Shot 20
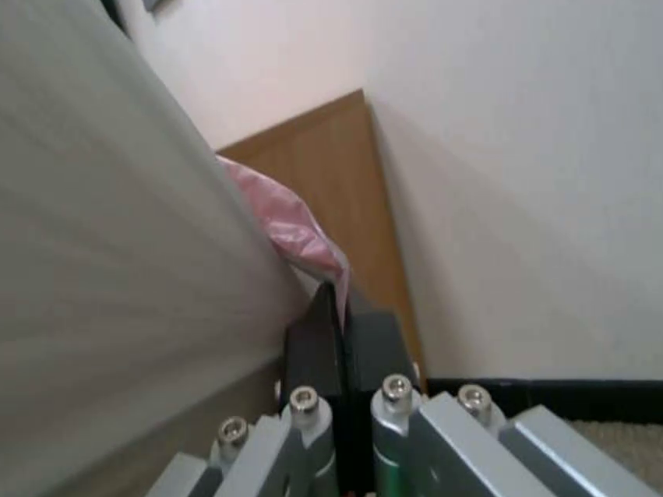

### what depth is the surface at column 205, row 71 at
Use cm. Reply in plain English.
67.4 centimetres or so.

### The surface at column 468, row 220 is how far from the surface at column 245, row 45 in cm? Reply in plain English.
41.5 centimetres

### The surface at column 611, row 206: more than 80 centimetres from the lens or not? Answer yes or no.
no

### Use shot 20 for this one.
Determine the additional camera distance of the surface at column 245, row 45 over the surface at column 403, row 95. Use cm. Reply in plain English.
My estimate is 8.3 centimetres.

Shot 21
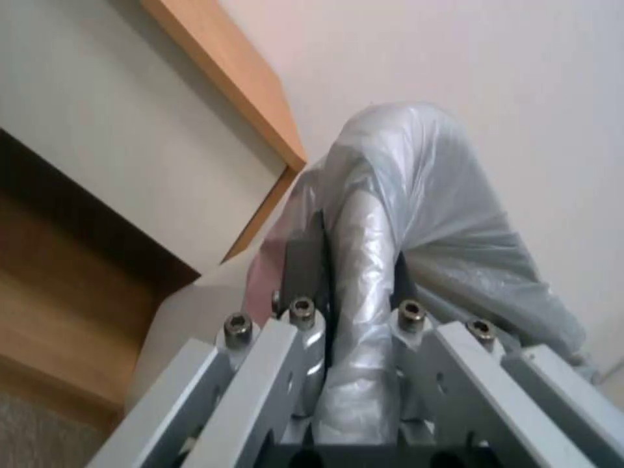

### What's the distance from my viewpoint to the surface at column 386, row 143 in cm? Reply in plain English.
Looks like 12.4 centimetres.

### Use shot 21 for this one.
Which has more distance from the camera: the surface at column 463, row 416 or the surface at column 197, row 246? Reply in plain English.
Probably the surface at column 197, row 246.

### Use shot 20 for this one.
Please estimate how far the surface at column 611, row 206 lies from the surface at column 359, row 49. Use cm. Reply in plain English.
The distance is about 35.9 centimetres.

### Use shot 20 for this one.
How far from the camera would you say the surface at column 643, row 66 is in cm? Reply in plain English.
Roughly 42.0 centimetres from the viewpoint.

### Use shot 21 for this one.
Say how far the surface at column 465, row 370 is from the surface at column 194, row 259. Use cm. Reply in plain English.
Roughly 32.4 centimetres in a straight line.

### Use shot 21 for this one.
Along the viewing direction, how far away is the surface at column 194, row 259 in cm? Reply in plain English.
Depth: 35.3 centimetres.

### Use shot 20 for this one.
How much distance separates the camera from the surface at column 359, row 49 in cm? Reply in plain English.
About 54.6 centimetres from the camera.

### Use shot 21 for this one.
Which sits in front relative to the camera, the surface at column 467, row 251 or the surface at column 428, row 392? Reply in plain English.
The closer one is the surface at column 428, row 392.

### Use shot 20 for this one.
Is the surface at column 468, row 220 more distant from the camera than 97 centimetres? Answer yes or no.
no

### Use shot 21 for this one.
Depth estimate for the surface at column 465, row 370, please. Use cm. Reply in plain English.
Close to 7.5 centimetres.

